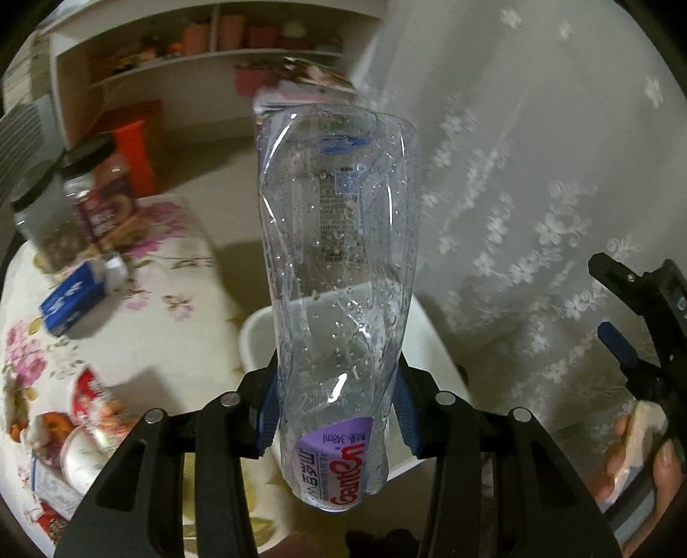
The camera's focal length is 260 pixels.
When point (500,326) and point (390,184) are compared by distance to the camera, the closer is point (390,184).
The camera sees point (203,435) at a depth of 5.7 cm.
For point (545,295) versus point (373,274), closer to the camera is point (373,274).
